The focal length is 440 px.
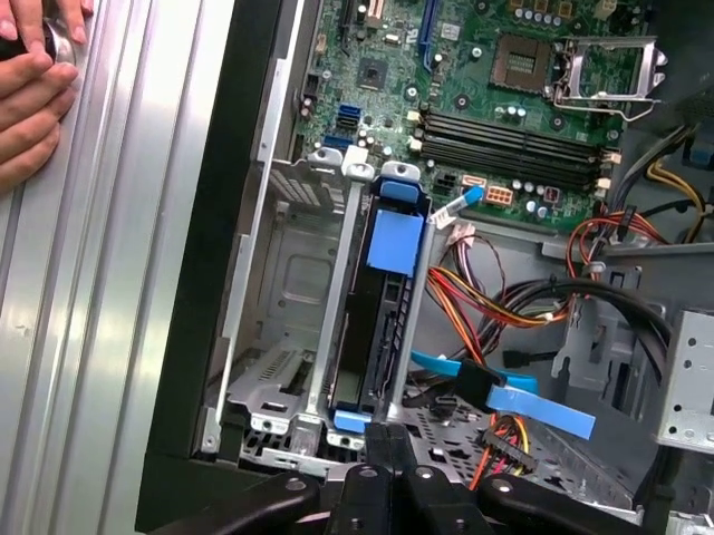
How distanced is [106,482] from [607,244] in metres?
0.434

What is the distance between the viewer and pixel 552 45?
0.332 m

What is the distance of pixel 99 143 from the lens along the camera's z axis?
0.353m

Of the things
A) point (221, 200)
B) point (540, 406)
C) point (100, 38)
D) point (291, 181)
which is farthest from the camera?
point (100, 38)

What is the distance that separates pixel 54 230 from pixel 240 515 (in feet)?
1.154

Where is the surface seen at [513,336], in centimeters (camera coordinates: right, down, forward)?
(12.4, 5.0, 35.0)

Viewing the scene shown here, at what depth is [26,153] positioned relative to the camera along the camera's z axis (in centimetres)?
32.7

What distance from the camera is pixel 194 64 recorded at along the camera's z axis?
353 mm

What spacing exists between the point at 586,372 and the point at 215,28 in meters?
0.381

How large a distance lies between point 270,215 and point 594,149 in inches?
9.69

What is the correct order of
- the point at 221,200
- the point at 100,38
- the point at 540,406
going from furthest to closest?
1. the point at 100,38
2. the point at 221,200
3. the point at 540,406

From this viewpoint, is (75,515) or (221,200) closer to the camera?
(221,200)

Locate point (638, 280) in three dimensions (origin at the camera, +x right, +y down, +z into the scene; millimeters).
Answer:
(182, 4, 283)

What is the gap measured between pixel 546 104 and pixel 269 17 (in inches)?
9.40

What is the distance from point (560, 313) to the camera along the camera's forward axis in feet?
0.982

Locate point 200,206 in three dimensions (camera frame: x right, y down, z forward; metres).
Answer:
(-0.064, -0.027, 0.180)

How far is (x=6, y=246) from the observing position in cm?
35.3

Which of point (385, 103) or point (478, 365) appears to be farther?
point (385, 103)

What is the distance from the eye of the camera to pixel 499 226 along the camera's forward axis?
0.346m

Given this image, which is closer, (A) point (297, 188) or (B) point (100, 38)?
(A) point (297, 188)

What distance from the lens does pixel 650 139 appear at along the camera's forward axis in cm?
34.3

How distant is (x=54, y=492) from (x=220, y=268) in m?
0.318

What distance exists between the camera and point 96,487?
14.09 inches
